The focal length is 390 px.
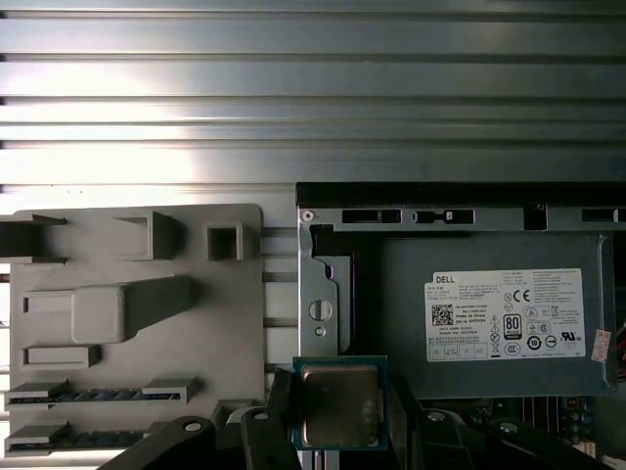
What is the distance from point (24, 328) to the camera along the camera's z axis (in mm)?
332

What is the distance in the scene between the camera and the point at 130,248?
33.5cm

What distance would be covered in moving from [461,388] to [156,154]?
0.303 metres

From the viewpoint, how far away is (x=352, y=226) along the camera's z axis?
0.577ft

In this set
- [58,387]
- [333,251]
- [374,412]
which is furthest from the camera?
[58,387]

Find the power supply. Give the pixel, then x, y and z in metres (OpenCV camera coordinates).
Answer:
(490, 314), at (0.086, 0.035, 0.185)

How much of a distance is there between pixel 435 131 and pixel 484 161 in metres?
0.051

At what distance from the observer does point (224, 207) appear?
339 mm

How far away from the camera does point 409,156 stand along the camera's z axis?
34.6cm

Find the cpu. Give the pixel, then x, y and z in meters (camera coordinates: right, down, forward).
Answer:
[339,403], at (0.011, 0.063, 0.151)

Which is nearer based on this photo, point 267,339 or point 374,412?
point 374,412

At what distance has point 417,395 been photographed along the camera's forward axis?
0.183m

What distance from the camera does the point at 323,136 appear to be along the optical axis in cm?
34.6

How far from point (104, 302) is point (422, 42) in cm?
33.3

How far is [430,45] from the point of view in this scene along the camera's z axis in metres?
0.349

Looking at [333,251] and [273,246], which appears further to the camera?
[273,246]

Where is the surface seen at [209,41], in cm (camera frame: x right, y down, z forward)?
(-9.2, -18.2, 34.9)

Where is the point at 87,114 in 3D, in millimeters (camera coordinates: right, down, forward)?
(-202, -116, 347)
